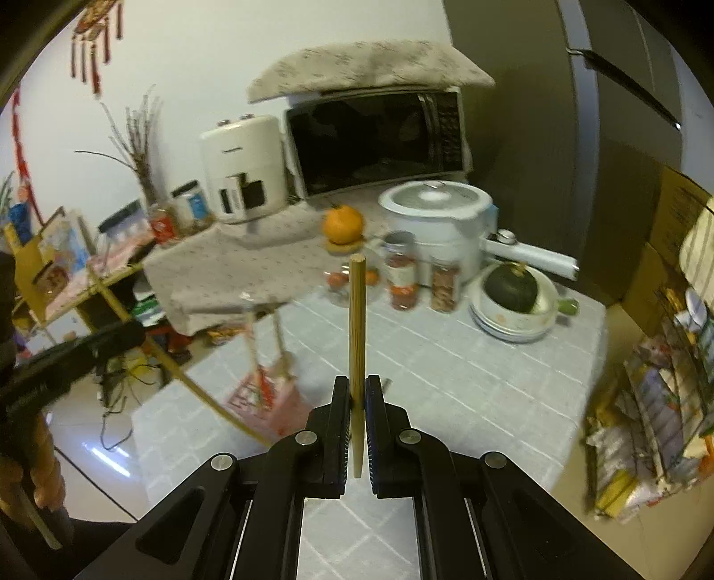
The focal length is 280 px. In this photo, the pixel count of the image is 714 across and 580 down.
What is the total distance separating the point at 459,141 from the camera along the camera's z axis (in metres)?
0.59

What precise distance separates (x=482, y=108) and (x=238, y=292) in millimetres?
984

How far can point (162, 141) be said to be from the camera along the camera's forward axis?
0.65 m

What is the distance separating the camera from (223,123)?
1.818 ft

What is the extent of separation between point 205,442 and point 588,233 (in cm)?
91.4

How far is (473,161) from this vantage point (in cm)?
83.2

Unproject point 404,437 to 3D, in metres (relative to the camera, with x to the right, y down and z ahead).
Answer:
(0.014, 0.038, 0.077)

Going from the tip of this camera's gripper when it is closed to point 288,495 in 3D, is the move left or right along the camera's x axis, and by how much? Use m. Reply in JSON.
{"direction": "left", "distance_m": 0.018}

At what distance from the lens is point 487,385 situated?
0.38m

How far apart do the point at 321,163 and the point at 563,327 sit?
641 mm

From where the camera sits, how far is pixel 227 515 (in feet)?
0.16

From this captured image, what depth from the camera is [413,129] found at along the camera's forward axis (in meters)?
0.56

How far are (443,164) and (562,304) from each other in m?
0.47

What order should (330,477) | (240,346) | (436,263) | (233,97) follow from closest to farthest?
(330,477) < (436,263) < (240,346) < (233,97)

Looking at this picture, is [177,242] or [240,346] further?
[177,242]

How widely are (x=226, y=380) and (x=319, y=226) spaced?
1.539ft

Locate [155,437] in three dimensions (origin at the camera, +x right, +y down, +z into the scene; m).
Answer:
(-0.386, 0.235, 0.378)

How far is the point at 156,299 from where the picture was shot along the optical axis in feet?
2.55

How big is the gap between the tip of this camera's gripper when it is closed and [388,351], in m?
0.34

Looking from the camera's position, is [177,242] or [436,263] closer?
[436,263]

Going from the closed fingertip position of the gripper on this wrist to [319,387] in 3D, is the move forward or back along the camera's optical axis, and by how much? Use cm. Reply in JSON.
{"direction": "forward", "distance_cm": 30.2}

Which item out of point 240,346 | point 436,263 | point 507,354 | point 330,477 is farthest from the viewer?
point 240,346

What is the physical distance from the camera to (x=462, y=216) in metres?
0.43

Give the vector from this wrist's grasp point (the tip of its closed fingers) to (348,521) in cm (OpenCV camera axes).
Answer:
(-1.4, 21.8, 13.7)

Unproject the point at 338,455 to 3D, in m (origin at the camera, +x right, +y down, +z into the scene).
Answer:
(-0.006, 0.041, 0.072)

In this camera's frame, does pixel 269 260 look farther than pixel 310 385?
Yes

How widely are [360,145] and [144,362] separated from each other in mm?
1150
